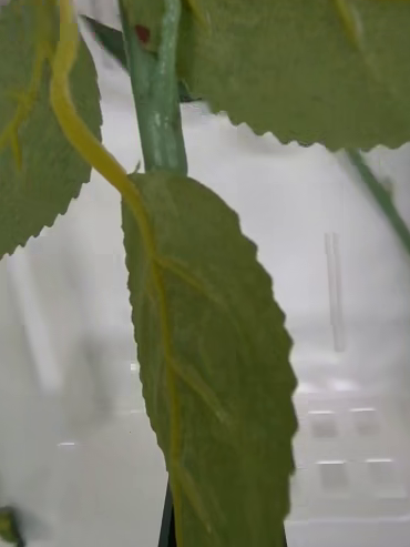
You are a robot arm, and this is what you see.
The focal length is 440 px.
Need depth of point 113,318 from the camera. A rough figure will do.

28 cm

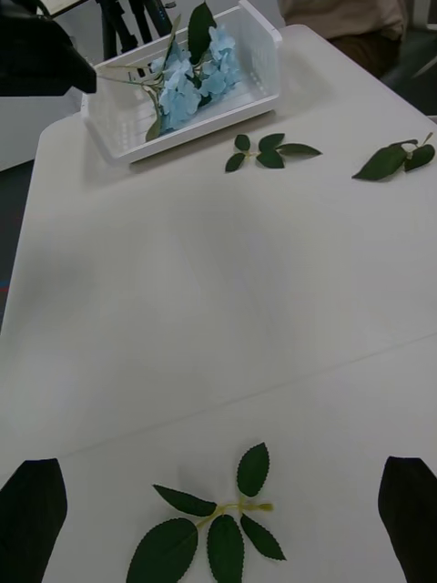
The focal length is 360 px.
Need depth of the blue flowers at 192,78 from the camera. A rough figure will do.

70 cm

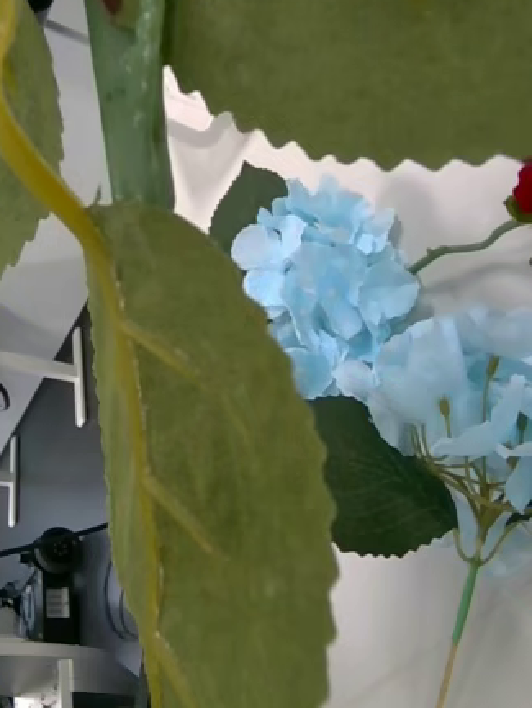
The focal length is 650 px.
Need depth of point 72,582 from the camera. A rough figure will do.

291 cm

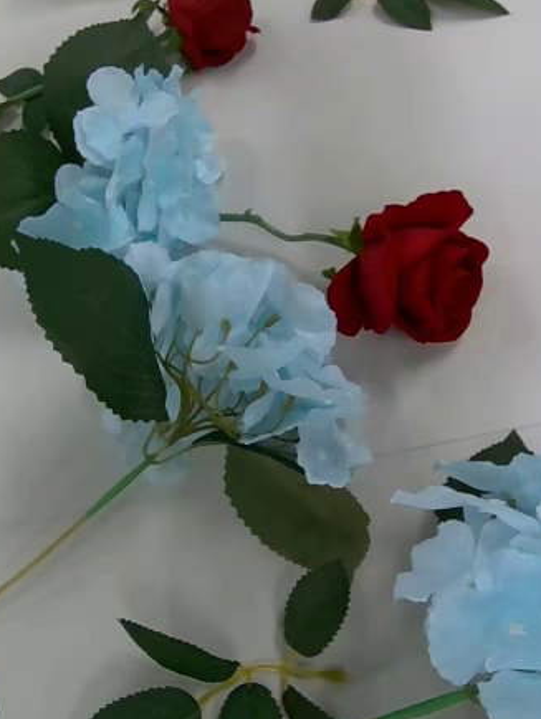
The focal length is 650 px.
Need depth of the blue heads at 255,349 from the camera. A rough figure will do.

30 cm

